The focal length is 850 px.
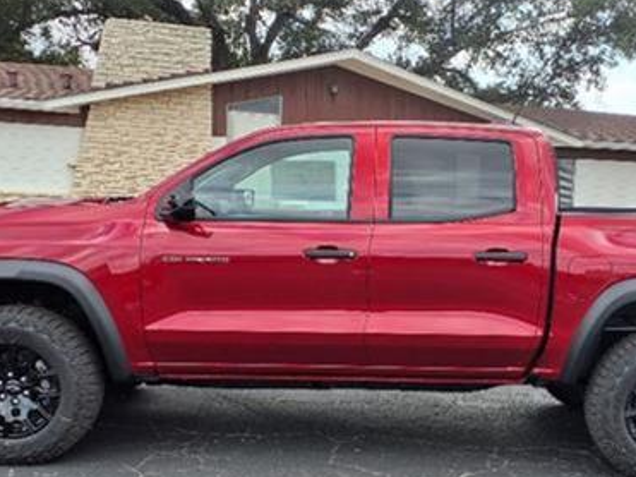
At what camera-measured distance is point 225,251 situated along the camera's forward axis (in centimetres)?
442

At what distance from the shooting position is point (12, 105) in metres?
17.6

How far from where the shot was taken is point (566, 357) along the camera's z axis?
427 cm

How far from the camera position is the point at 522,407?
588 centimetres

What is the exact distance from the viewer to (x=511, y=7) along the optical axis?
27.5 meters

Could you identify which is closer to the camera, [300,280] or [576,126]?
[300,280]

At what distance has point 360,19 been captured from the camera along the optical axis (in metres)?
28.3

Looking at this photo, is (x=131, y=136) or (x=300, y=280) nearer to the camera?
(x=300, y=280)

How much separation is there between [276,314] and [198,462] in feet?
3.07

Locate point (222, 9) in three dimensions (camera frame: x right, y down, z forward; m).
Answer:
(-2.73, -6.55, 25.27)

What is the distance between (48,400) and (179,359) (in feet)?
2.37

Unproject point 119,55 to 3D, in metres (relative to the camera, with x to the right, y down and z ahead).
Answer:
(-4.32, -3.96, 19.28)

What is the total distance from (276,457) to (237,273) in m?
1.07

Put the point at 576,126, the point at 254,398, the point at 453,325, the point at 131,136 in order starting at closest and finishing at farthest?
the point at 453,325
the point at 254,398
the point at 131,136
the point at 576,126

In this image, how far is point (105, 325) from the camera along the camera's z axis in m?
4.45

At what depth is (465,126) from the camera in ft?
15.4

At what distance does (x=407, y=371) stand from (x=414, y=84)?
14615 millimetres

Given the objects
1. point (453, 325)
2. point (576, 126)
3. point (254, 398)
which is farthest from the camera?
point (576, 126)

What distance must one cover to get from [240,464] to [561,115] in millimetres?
19691

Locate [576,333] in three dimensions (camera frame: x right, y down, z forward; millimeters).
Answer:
(1323, 484, 4226)

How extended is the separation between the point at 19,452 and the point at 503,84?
84.5 ft

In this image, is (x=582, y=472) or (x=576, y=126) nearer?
(x=582, y=472)

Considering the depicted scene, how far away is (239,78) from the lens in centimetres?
1788
